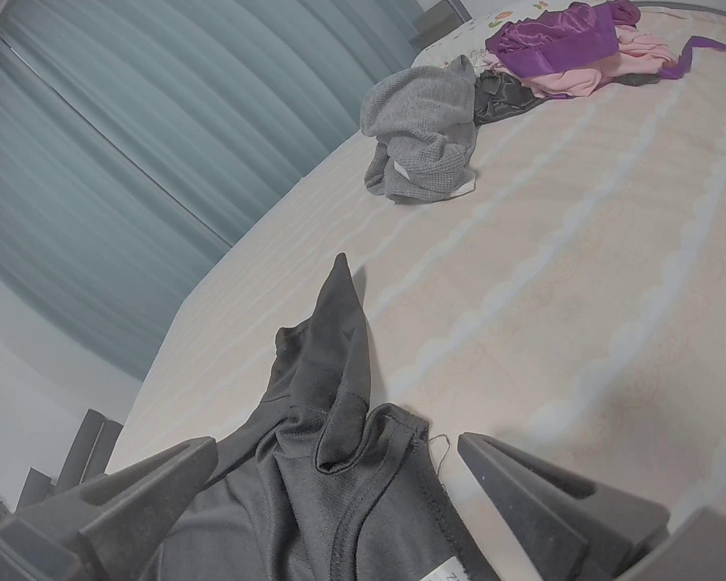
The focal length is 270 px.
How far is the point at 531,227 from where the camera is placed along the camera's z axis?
0.591 ft

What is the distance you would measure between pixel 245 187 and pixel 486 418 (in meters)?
1.50

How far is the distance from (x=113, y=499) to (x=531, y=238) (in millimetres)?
242

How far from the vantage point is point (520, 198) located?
20.5cm

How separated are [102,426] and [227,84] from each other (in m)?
2.45

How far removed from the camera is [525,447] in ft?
0.33

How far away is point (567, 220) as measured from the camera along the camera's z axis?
16.2cm

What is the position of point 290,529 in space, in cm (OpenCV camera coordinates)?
(-4.1, 14.8, 12.3)

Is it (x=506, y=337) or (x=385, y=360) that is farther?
(x=385, y=360)

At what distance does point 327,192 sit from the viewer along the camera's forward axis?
1.990ft

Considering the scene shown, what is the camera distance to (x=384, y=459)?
130mm

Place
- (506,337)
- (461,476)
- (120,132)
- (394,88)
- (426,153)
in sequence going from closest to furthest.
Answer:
(461,476)
(506,337)
(426,153)
(394,88)
(120,132)

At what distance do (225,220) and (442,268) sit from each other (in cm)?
147.1

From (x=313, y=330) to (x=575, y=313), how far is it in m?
0.18

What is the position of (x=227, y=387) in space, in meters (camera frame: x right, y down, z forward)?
(-0.173, 0.124, 0.301)

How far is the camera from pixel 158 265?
137.2 centimetres

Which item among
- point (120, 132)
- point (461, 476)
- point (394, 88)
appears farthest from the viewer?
point (120, 132)

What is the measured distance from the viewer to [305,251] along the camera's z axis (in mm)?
435

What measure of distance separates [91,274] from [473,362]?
2178 mm

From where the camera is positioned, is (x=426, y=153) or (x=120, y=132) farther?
(x=120, y=132)

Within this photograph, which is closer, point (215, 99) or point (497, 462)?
point (497, 462)

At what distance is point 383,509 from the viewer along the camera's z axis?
0.364 ft

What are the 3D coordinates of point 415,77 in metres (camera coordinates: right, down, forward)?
(0.077, -0.288, 0.307)
